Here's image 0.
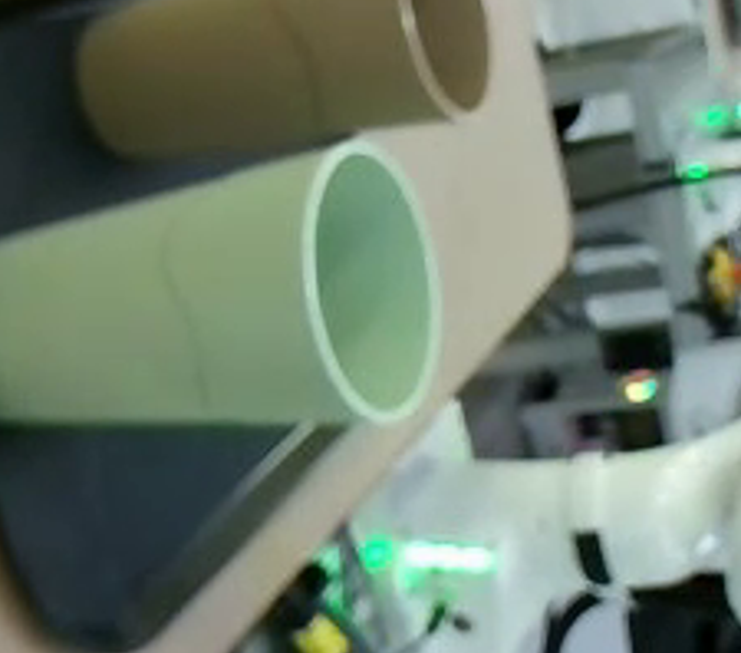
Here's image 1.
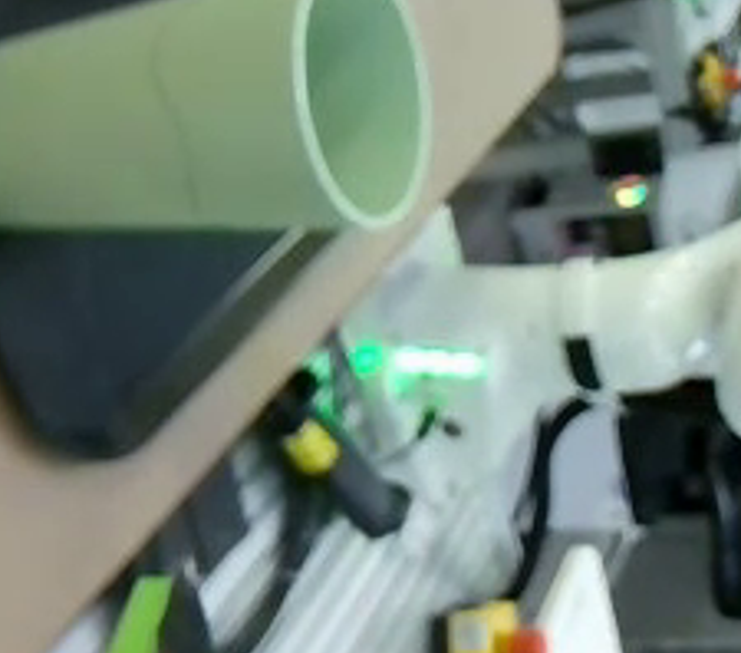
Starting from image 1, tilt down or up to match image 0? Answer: Up.
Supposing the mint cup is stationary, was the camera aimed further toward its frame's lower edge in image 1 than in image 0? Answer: Yes.
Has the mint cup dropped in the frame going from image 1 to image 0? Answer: Yes.
